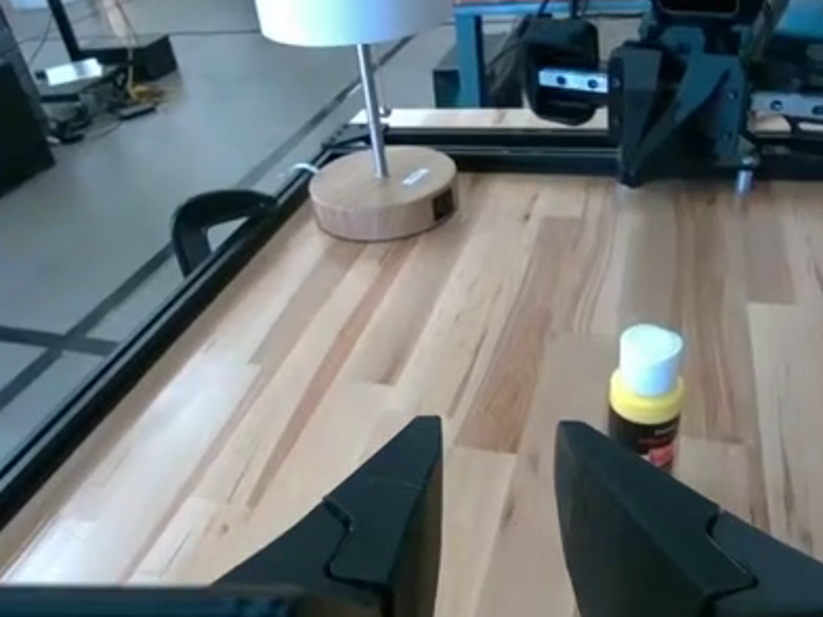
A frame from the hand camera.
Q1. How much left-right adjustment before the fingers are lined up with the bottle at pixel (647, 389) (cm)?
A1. 8.4 cm to the right

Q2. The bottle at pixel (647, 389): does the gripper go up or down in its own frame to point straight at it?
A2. down

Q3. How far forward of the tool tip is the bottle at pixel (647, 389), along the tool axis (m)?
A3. 0.186 m

